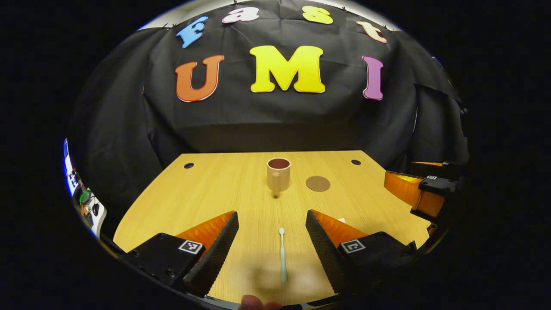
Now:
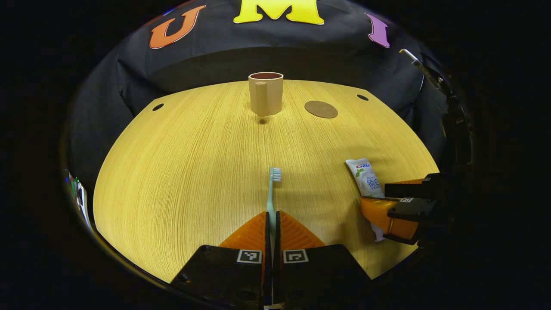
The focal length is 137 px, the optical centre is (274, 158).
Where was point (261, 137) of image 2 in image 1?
[275, 208]
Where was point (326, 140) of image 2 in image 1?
[318, 209]
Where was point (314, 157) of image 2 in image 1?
hidden
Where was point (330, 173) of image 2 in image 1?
hidden
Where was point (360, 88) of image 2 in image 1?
[355, 150]
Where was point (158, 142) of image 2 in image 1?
[195, 200]
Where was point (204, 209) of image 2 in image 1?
[239, 250]
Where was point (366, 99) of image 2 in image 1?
[359, 163]
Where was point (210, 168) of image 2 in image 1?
[242, 226]
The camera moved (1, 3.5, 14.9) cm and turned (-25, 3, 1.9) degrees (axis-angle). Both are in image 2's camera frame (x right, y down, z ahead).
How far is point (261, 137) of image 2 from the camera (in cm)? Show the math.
In image 1: (275, 208)
Lens distortion: too large to triangulate
Estimated depth ≈ 25.2 cm
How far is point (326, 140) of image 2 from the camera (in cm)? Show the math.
In image 1: (318, 209)
Lens distortion: too large to triangulate
Estimated depth ≈ 25.0 cm
